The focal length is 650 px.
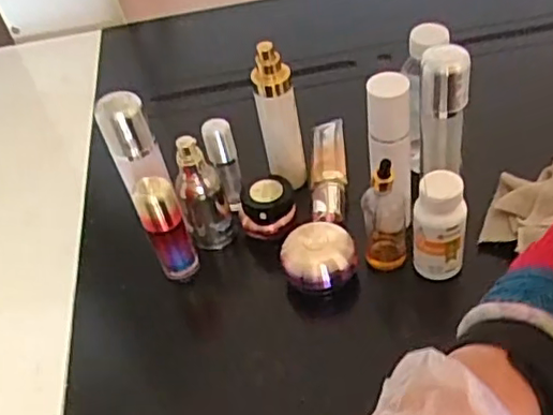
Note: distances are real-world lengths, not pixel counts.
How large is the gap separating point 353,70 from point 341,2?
232 mm

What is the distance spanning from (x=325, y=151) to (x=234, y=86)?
24.1cm

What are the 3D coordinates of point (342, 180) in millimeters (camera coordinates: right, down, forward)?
(77, -29, 746)

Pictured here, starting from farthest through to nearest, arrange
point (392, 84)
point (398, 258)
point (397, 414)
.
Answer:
point (398, 258)
point (392, 84)
point (397, 414)

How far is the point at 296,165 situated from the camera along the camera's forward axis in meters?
0.81

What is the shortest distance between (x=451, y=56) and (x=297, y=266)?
249 mm

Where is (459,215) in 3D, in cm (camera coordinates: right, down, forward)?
(17.3, 0.8, 60.1)

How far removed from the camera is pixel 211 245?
0.74m

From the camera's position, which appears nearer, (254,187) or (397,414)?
(397,414)

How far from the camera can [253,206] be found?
70.8cm

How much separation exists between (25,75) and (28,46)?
0.156ft

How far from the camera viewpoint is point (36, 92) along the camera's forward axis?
1.17m

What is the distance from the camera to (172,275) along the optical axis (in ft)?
2.34

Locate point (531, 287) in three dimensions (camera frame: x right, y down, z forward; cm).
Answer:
(12.1, 3.8, 29.7)

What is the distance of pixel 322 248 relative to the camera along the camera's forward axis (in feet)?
2.16

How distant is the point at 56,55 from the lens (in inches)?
45.02

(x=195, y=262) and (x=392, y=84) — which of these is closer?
(x=392, y=84)

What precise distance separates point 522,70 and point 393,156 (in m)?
0.52

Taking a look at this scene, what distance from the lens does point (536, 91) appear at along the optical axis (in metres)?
1.06

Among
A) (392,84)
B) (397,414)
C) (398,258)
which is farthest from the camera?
(398,258)

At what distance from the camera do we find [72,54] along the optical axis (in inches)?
45.17

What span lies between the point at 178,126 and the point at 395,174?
0.44 metres
